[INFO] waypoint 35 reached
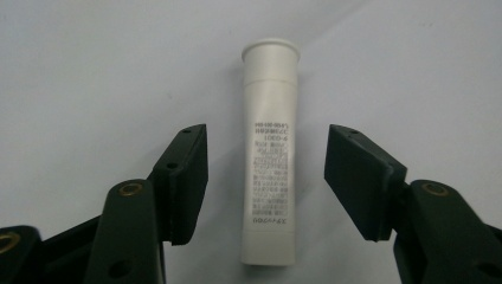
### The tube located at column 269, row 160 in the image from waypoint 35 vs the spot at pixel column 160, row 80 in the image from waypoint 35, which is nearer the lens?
the tube located at column 269, row 160 in the image from waypoint 35

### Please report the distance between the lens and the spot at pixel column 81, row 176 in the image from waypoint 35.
~0.121 meters

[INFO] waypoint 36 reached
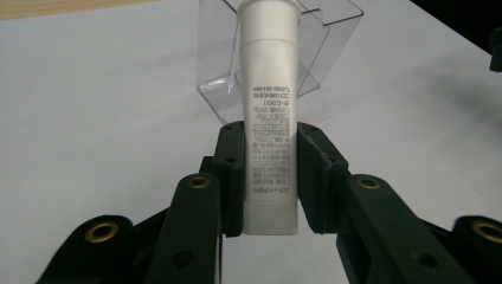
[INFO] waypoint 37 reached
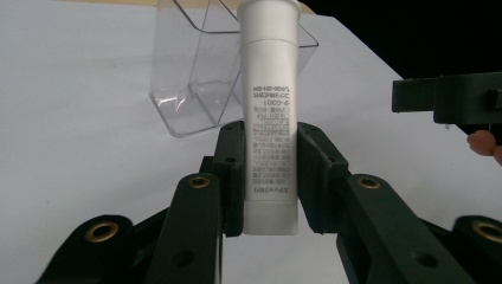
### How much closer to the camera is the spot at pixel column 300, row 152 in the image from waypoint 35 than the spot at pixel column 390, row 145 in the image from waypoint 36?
0.131 meters

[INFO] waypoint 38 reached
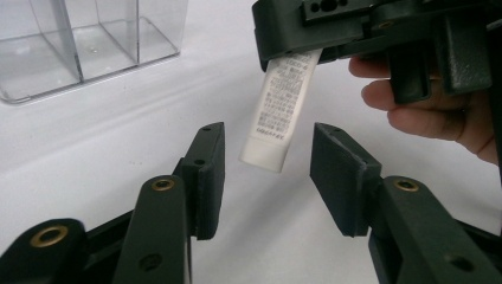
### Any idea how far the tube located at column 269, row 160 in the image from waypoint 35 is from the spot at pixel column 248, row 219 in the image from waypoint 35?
~0.025 meters

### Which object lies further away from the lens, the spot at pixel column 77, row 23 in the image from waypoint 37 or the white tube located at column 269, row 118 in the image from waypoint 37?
the spot at pixel column 77, row 23 in the image from waypoint 37

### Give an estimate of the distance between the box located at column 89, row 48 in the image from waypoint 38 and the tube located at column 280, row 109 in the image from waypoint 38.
~0.131 meters

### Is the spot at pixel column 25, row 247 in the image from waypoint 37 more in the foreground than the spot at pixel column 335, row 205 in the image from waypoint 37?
nope

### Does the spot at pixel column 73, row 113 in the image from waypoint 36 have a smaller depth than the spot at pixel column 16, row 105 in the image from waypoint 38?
nope

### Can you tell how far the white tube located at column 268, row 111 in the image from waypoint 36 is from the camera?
~0.094 meters

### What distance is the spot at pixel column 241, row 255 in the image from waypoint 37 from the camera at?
~0.180 meters

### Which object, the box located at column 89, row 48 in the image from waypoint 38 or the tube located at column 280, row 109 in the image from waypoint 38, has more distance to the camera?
the box

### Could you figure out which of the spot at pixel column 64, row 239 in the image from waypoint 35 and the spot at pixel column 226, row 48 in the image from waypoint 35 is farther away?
the spot at pixel column 226, row 48 in the image from waypoint 35

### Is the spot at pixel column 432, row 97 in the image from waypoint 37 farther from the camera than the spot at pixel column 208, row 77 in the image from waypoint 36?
nope

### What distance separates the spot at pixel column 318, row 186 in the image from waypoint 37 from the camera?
~0.081 meters

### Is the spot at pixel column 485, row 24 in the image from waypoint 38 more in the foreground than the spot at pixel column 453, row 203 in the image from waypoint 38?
yep

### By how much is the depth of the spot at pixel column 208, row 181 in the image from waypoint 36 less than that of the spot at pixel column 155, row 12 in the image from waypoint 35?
0.070 meters

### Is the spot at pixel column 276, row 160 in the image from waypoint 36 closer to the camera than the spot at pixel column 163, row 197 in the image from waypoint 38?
nope

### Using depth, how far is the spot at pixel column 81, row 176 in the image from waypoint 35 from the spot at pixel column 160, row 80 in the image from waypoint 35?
~0.060 meters

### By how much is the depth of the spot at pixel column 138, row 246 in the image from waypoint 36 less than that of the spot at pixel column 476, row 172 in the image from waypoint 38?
0.211 meters

